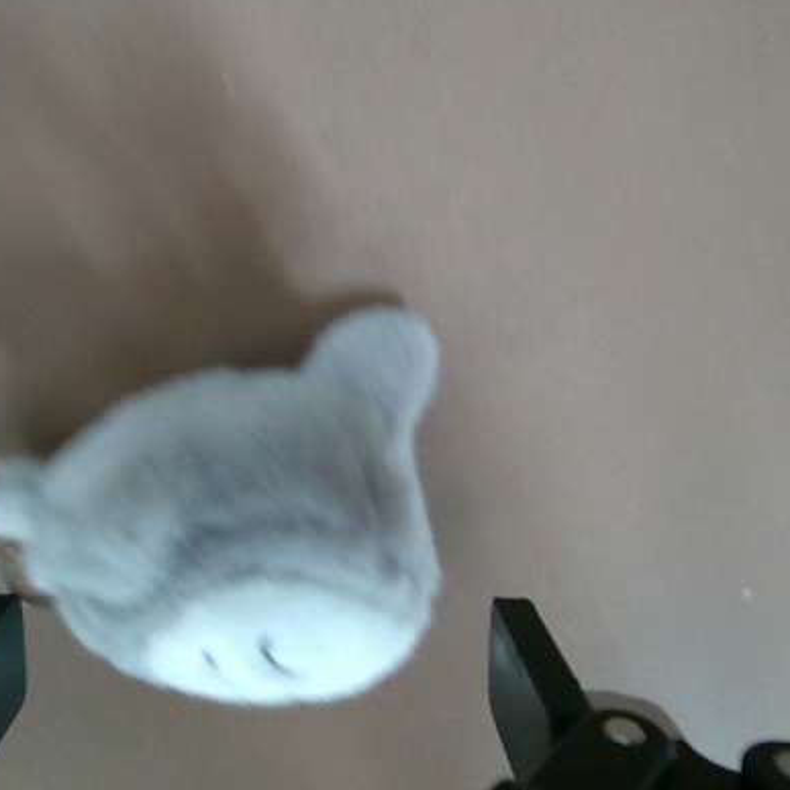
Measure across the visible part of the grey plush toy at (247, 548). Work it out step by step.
True span ≈ 8.9 cm
Endpoints: (184, 378), (305, 701)
Span in the image = sqrt((305 - 184)^2 + (701 - 378)^2) = 345 px
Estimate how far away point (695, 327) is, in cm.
23.3
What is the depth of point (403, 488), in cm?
20.9
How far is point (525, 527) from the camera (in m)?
0.256
